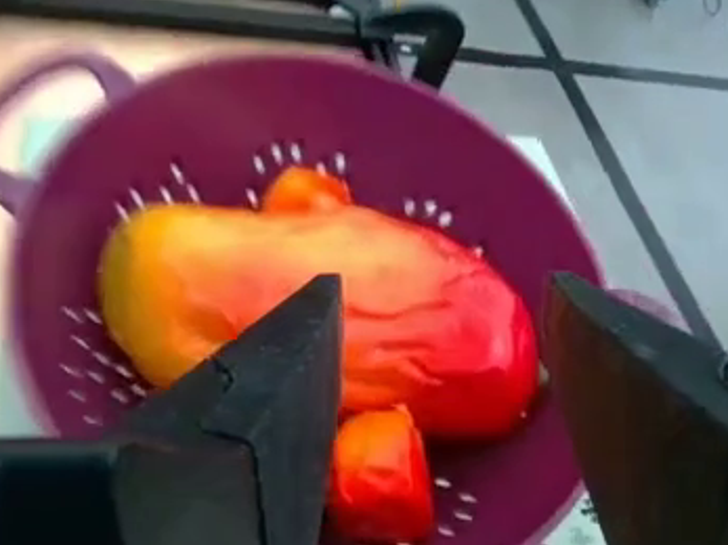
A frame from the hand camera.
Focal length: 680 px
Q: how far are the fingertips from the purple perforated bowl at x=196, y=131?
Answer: 120 mm
